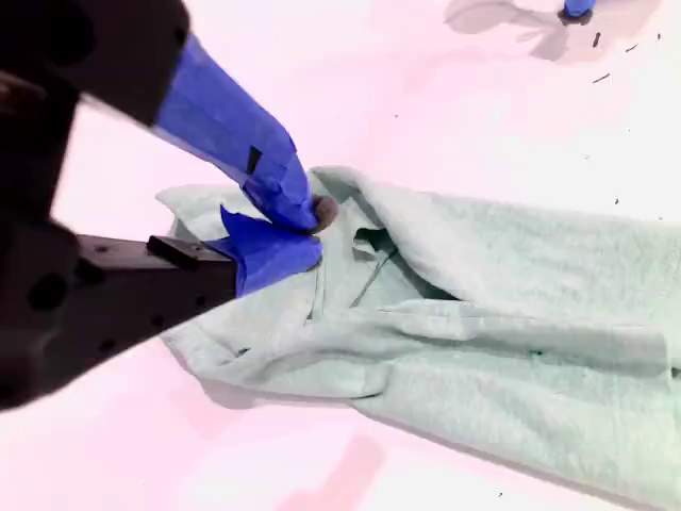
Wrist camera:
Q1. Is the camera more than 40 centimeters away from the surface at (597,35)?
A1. No.

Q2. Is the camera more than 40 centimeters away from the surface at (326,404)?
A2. No.

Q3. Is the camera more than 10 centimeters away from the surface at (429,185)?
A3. Yes.

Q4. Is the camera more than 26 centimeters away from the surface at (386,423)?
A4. No.

